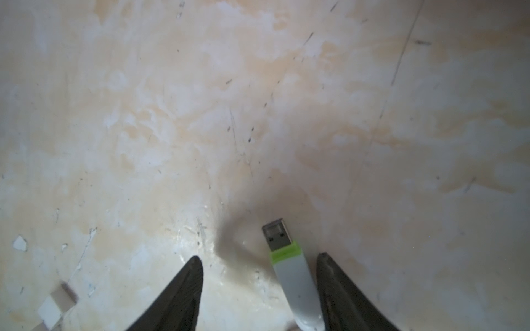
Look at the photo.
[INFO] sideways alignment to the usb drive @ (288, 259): right 1.4 cm
